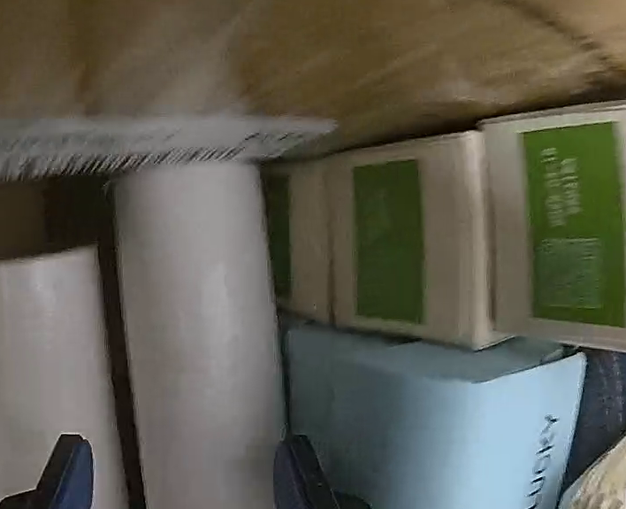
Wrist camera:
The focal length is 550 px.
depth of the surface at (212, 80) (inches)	3
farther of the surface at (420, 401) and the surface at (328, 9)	surface at (420, 401)
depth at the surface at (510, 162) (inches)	5
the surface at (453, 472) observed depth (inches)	4
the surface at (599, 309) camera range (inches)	4
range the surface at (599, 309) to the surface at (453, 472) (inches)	2
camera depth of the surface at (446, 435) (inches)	4
